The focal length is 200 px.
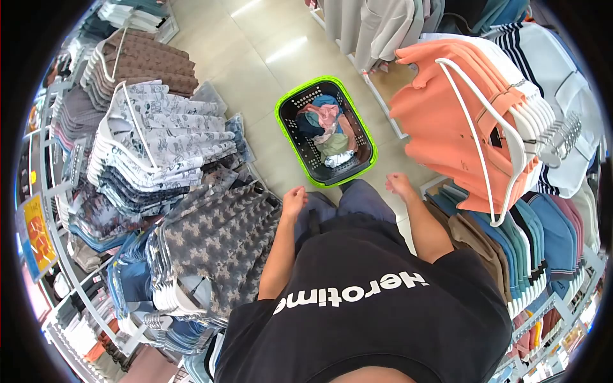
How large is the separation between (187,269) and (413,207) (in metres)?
0.672

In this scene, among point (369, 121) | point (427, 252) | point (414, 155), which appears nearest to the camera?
point (427, 252)

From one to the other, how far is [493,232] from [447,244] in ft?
0.760

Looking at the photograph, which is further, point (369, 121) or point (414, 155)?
point (369, 121)

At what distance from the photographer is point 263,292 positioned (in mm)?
399

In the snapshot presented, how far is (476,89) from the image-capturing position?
222mm

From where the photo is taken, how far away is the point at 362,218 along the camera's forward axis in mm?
529

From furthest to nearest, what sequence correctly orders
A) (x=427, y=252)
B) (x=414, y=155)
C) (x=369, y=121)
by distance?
(x=369, y=121) → (x=414, y=155) → (x=427, y=252)

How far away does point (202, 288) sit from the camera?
471mm

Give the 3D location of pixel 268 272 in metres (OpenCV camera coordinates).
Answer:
(-0.116, 0.167, 0.451)

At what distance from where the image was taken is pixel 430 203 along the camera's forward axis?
933mm

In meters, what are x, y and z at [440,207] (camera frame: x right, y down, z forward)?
(0.625, 0.016, 0.839)

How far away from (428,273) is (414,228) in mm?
233

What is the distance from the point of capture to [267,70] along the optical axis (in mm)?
1223

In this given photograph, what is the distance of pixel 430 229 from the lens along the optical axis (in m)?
0.429

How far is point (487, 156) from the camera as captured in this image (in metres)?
0.310

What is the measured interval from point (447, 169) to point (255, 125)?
1.332 meters

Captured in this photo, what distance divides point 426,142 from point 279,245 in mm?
681

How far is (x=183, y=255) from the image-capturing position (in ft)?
1.498

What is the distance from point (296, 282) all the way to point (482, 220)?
607mm

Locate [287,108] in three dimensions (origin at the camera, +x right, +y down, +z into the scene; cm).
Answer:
(-14.9, -49.8, 92.9)
